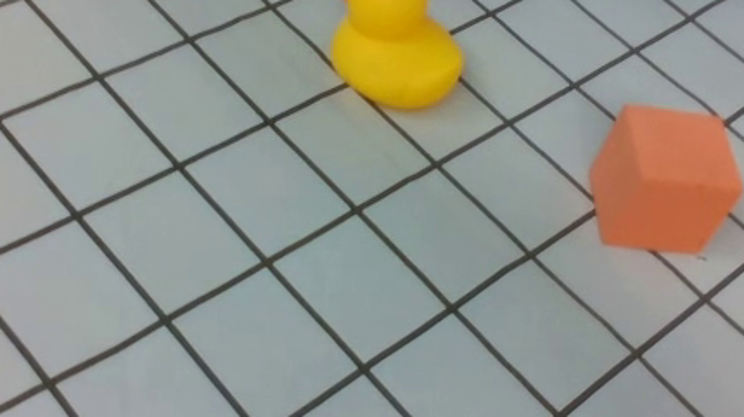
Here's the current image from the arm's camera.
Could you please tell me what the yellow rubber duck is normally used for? Playing with at bath time.
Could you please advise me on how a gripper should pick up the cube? Grip it gently on two opposite sides.
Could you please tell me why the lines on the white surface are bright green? They're actually dark, not bright green.
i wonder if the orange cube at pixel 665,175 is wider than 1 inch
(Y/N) Y.
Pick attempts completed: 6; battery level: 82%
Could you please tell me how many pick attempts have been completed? So far, 6 pick attempts have been completed.
